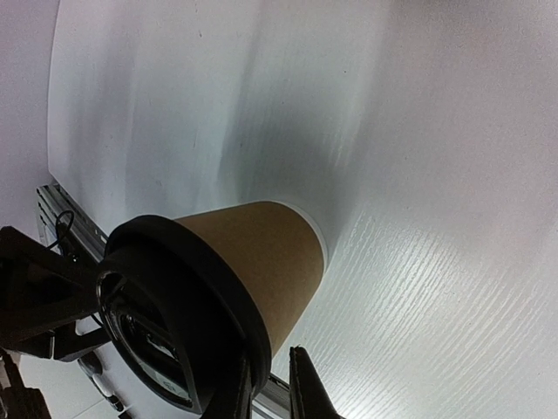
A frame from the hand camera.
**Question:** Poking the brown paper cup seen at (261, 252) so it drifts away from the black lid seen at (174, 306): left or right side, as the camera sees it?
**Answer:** left

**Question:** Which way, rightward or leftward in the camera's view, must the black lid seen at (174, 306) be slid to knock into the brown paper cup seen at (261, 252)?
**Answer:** rightward

